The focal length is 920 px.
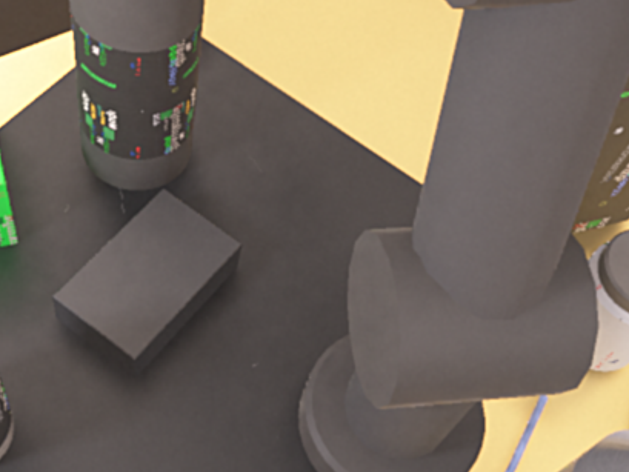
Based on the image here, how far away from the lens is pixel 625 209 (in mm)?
758

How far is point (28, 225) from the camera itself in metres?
0.68

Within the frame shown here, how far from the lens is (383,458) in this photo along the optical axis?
23.56 inches

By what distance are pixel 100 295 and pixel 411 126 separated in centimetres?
31.5

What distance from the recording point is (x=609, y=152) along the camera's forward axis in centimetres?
65.9

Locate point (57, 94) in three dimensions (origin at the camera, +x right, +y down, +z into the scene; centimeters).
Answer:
(-21.0, -11.6, 75.0)

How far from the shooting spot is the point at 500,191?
0.41 meters

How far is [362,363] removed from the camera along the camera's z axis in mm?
510

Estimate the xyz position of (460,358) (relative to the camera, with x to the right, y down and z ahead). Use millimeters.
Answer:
(71, 60, 455)

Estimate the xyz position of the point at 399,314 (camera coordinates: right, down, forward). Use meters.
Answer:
(0.040, 0.038, 0.444)

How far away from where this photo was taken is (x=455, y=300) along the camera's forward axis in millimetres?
451

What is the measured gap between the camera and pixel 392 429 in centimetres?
56.3

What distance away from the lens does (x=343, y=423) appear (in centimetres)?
60.6
